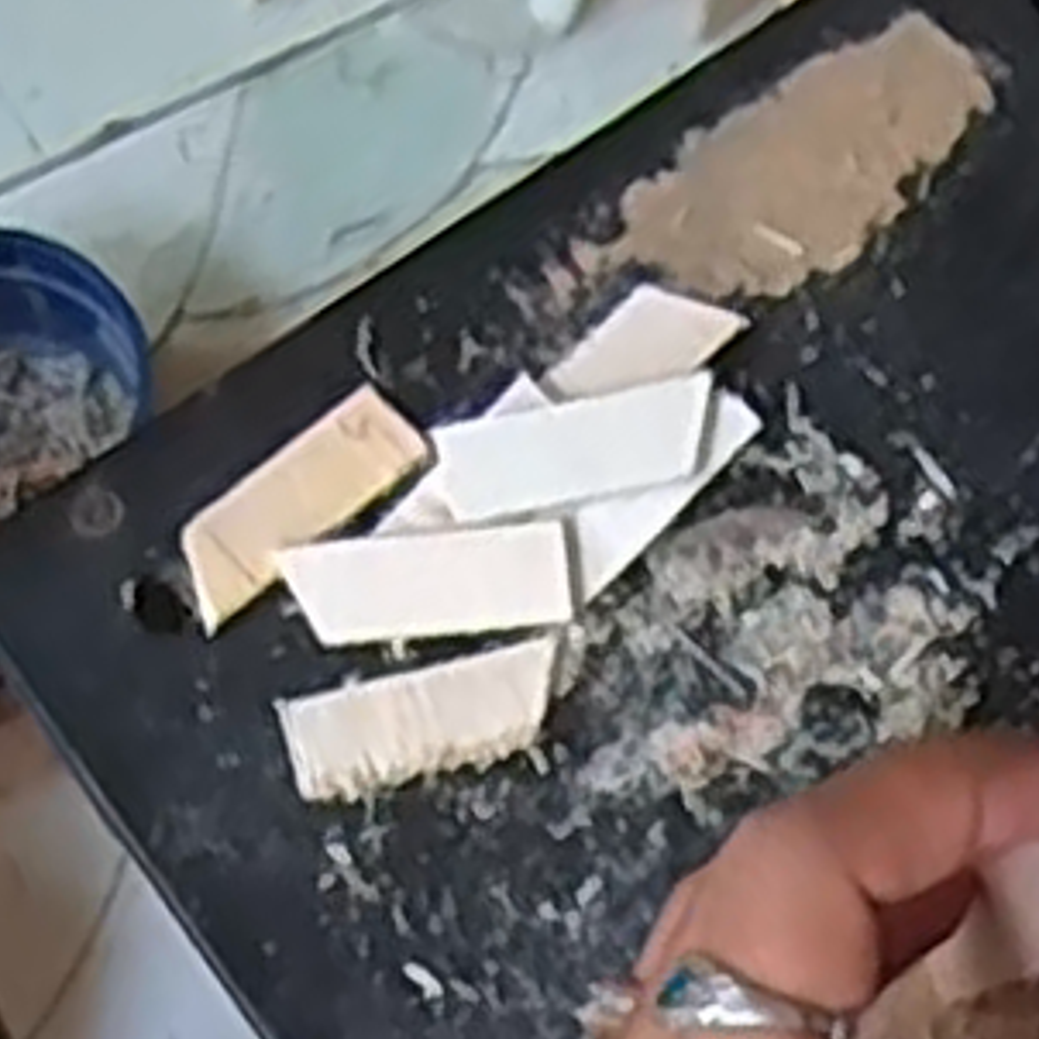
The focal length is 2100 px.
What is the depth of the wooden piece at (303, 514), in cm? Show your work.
Edges: (191, 587), (404, 416)
Actual size ≈ 5.0 cm
Size in pixels = √((404 - 191)² + (587 - 416)²) = 273 px
Depth = focal length × actual size / size in pixels = 2100 × 5.0 / 273 = 38.5 cm
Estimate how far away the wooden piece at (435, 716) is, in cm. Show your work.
Edges: (286, 753), (555, 683)
Actual size ≈ 4.9 cm
Size in pixels = √((555 - 286)² + (753 - 683)²) = 278 px
Depth = focal length × actual size / size in pixels = 2100 × 4.9 / 278 = 37.0 cm
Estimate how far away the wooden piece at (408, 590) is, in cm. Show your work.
Edges: (293, 598), (574, 571)
Actual size ≈ 5.0 cm
Size in pixels = √((574 - 293)² + (598 - 571)²) = 282 px
Depth = focal length × actual size / size in pixels = 2100 × 5.0 / 282 = 37.2 cm
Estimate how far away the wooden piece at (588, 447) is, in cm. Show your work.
Edges: (431, 473), (708, 416)
Actual size ≈ 5.1 cm
Size in pixels = √((708 - 431)² + (473 - 416)²) = 283 px
Depth = focal length × actual size / size in pixels = 2100 × 5.1 / 283 = 37.8 cm
